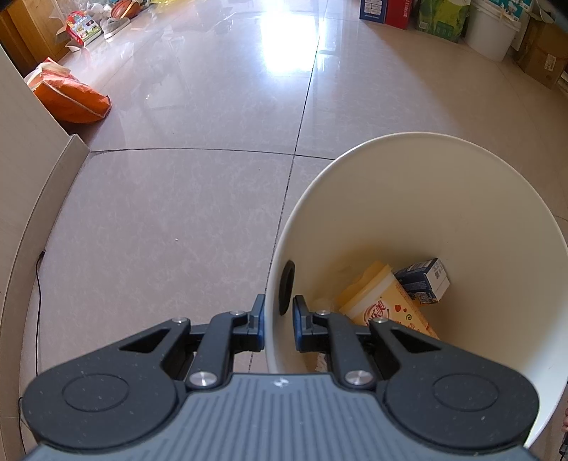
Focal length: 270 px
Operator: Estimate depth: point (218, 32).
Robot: About 71.9 centimeters.
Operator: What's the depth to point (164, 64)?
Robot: About 64.8 centimeters.
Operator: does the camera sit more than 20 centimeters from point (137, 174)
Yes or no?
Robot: Yes.
